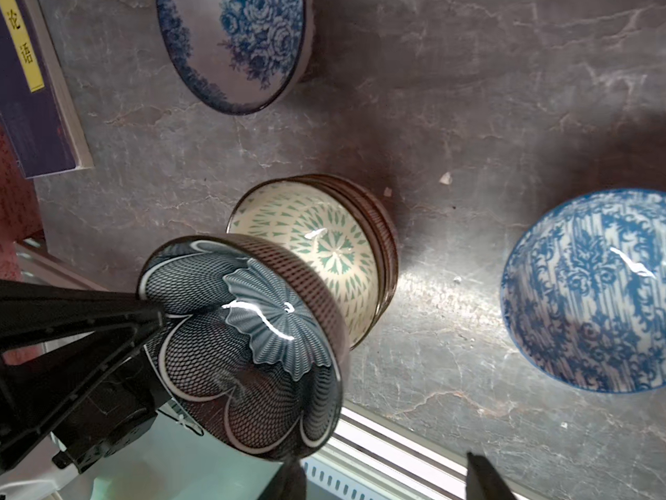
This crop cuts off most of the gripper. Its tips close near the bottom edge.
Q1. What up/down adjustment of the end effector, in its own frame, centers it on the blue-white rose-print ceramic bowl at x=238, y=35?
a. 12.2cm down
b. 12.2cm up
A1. b. 12.2cm up

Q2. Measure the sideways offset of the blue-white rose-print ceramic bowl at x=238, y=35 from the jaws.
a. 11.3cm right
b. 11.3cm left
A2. b. 11.3cm left

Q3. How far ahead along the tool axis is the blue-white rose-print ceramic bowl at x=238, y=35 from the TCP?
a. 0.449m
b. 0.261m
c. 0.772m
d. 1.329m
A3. b. 0.261m

